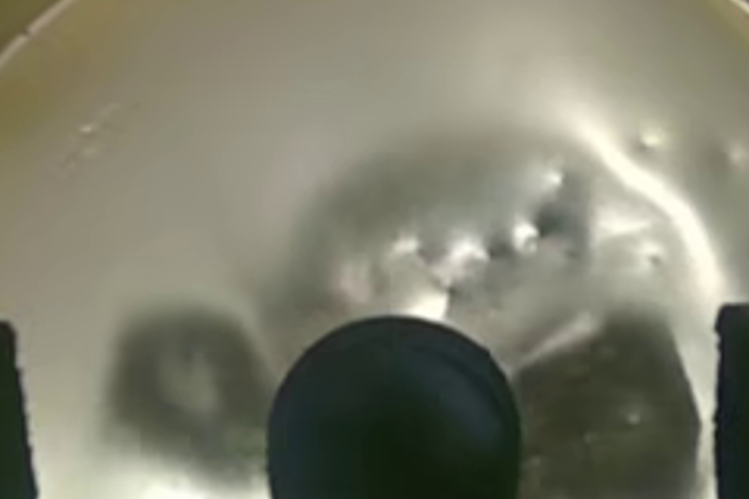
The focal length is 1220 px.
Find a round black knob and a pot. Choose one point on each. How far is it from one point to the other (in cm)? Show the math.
Round black knob: at (397, 438), depth ≈ 12.3 cm
Pot: at (485, 32), depth ≈ 14.7 cm
Offset across the image ≈ 4.3 cm
Depth offset = 14.7 - 12.3 = 2.4 cm
Total distance = sqrt(offset across the image^2 + depth offset^2) = sqrt(4.3^2 + 2.4^2) = 4.9 cm
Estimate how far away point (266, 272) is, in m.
0.139
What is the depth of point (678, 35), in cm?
14.9
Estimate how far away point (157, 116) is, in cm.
14.4
